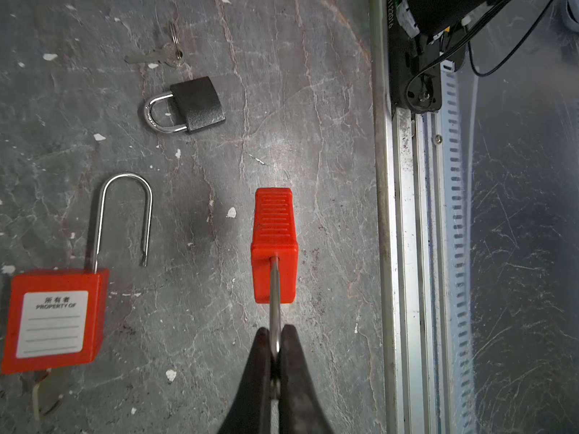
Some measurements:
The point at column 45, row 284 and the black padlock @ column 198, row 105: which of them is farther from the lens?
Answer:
I'd go with the black padlock @ column 198, row 105.
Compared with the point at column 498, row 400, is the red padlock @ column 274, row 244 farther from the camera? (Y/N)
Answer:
N
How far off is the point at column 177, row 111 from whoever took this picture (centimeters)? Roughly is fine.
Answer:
That's 17 centimeters.
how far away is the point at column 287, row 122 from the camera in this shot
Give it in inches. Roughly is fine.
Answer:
8 inches from the camera.
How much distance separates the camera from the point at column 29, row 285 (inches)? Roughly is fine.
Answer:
Its depth is about 5 inches.
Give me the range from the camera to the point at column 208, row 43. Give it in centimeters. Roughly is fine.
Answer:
Close to 18 centimeters.
